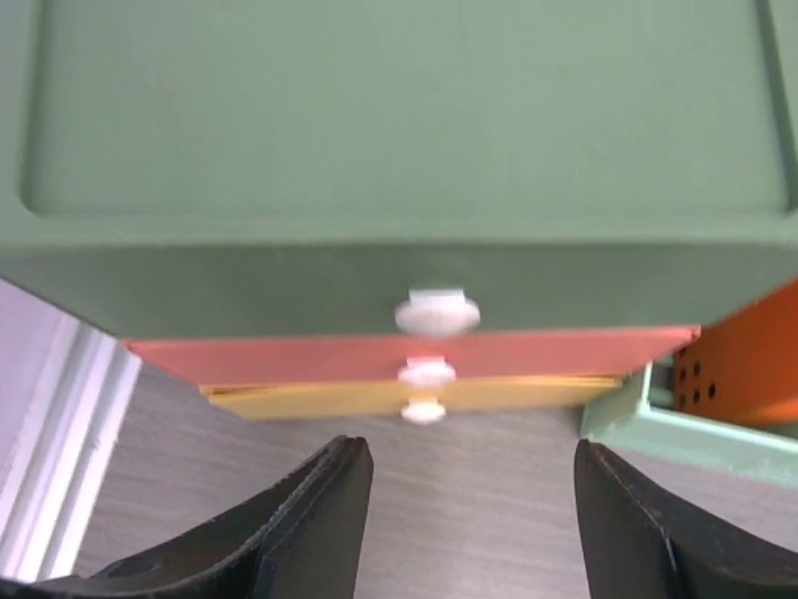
- the green box @ (208, 168) left-right relation to gripper: left
- the white knob @ (438, 313) depth: 0.156 m
- the white knob @ (438, 313) lateral displacement from the jaws: left: 0.008 m
- approach-axis distance from the jaw tips to the green box @ (208, 168): 0.031 m
